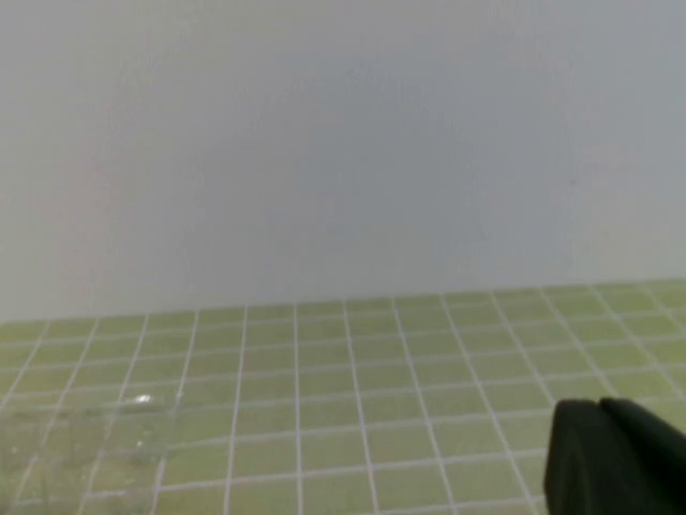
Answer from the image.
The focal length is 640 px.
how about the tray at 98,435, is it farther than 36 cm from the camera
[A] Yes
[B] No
A
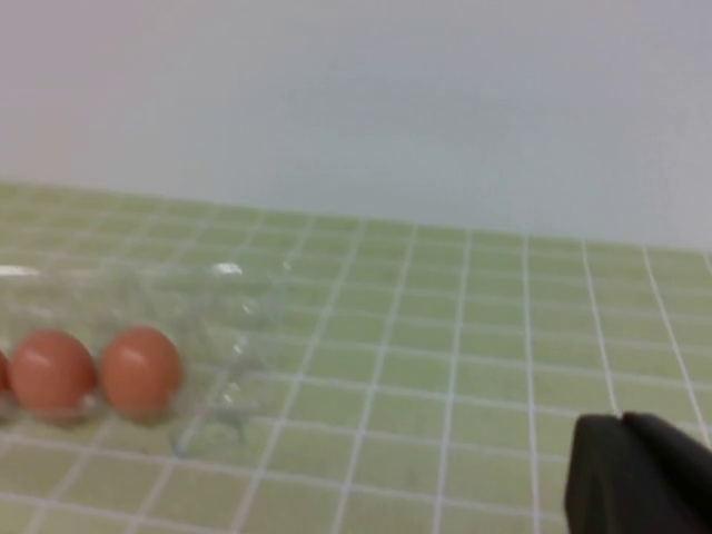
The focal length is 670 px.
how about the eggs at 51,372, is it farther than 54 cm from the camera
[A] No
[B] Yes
A
